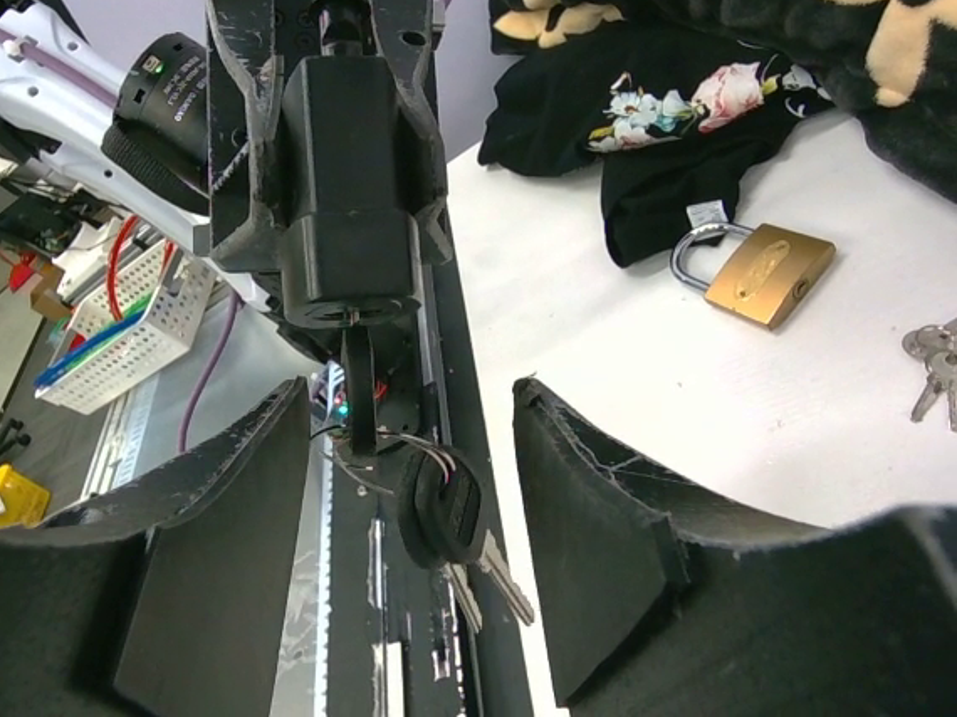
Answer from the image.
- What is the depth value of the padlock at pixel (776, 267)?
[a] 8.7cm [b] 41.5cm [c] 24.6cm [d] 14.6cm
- [b]
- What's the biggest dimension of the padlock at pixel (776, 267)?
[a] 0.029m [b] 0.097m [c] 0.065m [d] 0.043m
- [b]
